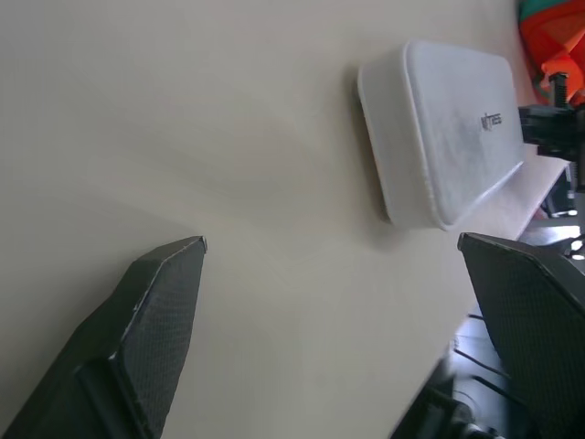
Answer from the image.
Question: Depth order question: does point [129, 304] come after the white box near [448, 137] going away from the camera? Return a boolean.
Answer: false

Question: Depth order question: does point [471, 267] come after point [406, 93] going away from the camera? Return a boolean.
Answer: false

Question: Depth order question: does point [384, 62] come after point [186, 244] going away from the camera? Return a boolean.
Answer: true

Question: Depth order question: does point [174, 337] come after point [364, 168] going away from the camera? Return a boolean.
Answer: false

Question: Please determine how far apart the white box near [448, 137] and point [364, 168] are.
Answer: 4 centimetres

